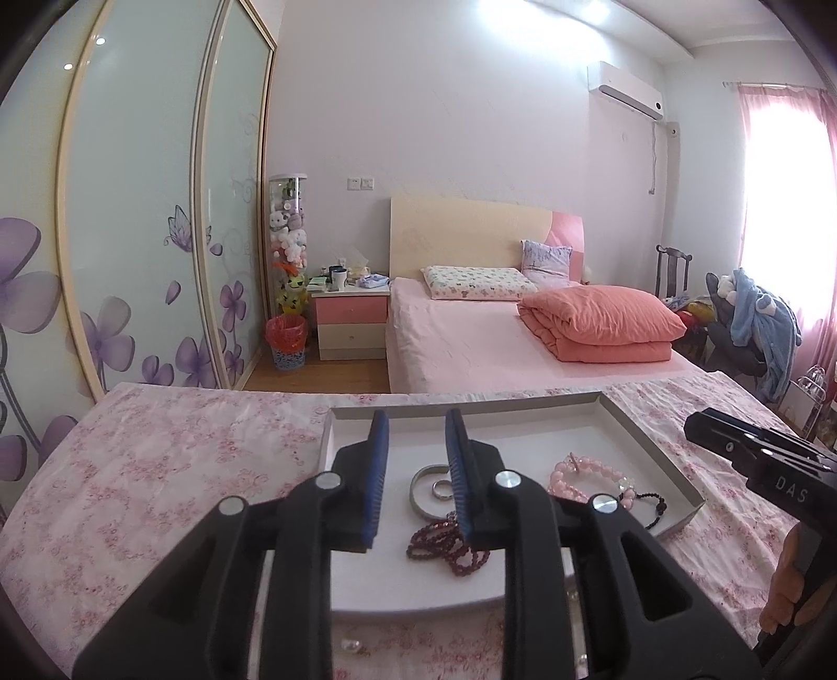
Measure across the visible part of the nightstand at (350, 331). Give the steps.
Actual size ≈ 46.2 cm
Edges: (349, 285), (351, 358)
Size in pixels = √((351 - 349)² + (358 - 285)²) = 73 px
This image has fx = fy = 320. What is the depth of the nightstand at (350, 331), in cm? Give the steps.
Distance from the camera = focal length × actual size / size in pixels = 320 × 46.2 / 73 = 202.5 cm
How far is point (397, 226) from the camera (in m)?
2.009
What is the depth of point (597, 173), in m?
2.070
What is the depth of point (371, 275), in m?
2.074
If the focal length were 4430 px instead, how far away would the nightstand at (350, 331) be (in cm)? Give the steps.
Distance from the camera = focal length × actual size / size in pixels = 4430 × 46.2 / 73 = 2803.6 cm
